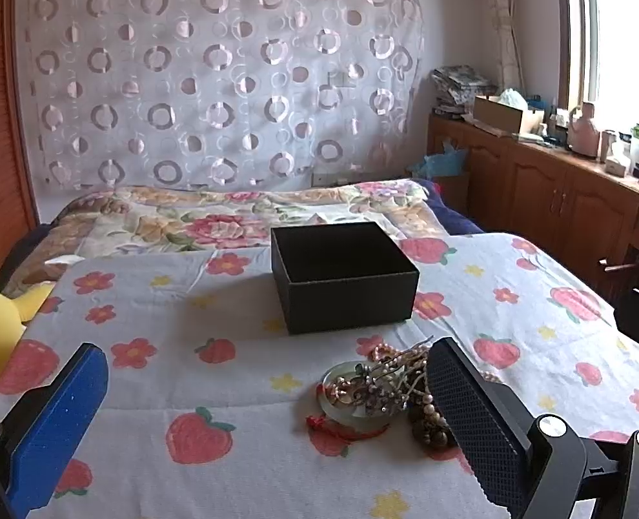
- Is it the case that the point at (67, 307) is closer to the camera than the point at (39, 292)?
A. No
B. Yes
- B. Yes
- Find the distance between the point at (322, 134) and the camera.
A. 1.09 m
B. 4.54 m
C. 0.53 m
D. 2.22 m
- D. 2.22 m
- Is the point at (437, 76) nearer to the point the photo was taken from than the point at (334, 473)?
A. Yes
B. No
- B. No
